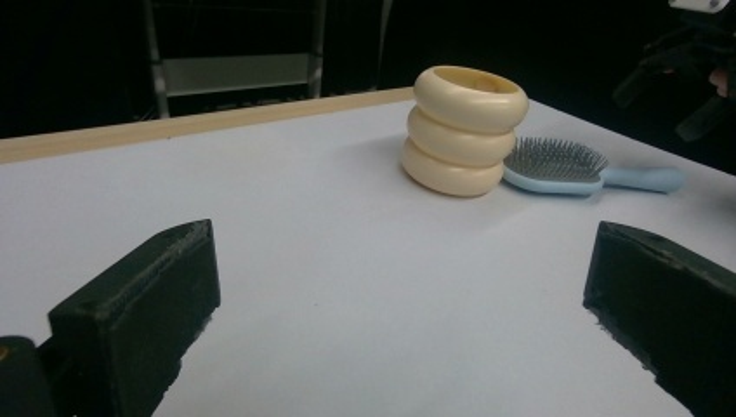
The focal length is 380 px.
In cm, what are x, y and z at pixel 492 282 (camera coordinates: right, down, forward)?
(8.9, 5.3, 27.1)

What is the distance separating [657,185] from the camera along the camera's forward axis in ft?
1.400

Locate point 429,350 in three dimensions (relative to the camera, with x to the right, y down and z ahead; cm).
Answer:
(3.5, 8.1, 21.6)

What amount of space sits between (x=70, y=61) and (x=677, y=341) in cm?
149.5

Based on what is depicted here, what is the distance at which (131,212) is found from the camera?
274mm

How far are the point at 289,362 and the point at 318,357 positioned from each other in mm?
16

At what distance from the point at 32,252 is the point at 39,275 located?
2.3 centimetres

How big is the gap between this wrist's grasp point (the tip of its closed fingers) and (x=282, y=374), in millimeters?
123

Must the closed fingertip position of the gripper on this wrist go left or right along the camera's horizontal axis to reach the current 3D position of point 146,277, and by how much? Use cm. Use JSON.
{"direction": "left", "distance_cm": 4.6}

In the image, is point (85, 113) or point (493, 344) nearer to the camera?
point (493, 344)

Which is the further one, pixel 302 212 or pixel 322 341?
pixel 302 212

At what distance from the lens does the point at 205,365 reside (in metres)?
0.190

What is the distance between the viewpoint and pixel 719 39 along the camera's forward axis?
0.350 metres

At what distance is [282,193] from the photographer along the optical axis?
1.058ft

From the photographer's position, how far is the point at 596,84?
814 mm

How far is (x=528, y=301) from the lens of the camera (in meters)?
0.260

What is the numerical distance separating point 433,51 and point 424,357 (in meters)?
1.416

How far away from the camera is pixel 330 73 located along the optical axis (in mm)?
2234

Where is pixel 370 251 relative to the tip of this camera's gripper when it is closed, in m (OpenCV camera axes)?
(-0.008, 0.024, 0.166)

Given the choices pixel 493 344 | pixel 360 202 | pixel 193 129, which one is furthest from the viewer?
pixel 193 129

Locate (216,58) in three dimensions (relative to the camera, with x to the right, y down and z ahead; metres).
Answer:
(-0.634, -0.628, 1.564)

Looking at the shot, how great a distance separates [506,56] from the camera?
1082 mm

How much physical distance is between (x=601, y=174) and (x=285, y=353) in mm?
372

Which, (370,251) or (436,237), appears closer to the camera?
(370,251)

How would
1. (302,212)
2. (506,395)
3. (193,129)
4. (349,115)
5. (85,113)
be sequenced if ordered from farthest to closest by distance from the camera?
(85,113)
(349,115)
(193,129)
(302,212)
(506,395)

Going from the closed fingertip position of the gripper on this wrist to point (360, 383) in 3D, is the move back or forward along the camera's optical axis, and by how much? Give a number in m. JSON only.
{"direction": "forward", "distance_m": 0.081}

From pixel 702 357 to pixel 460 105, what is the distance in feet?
0.877
